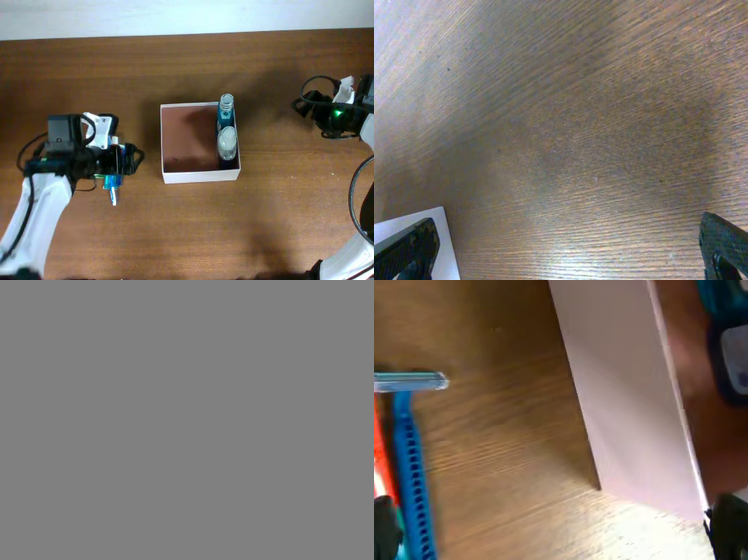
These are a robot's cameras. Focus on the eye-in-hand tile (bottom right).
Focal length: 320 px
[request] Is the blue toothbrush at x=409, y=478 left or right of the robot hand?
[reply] Left!
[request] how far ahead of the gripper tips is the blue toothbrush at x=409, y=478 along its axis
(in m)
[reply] 0.065 meters from the fingertips.
